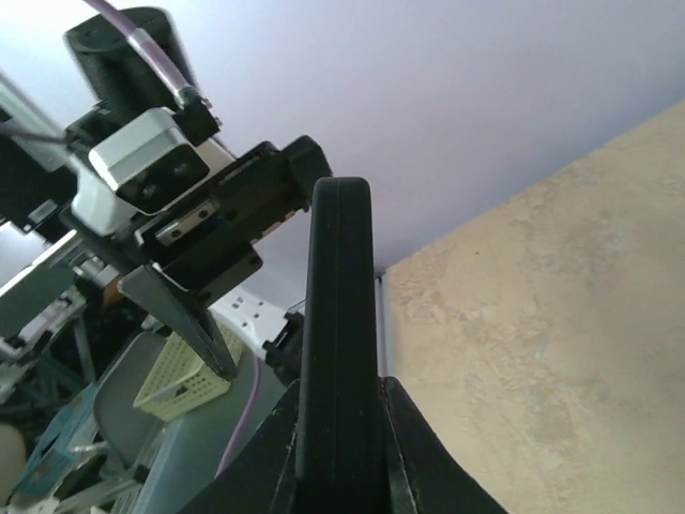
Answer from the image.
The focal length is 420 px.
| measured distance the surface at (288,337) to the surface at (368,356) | 0.479 m. |
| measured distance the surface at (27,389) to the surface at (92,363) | 0.432 m. |
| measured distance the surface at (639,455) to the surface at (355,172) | 0.564 m. |
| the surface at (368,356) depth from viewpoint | 0.066 m. |
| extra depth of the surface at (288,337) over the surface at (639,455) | 0.197 m. |
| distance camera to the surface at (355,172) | 0.754 m. |
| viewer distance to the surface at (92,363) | 3.276 m. |
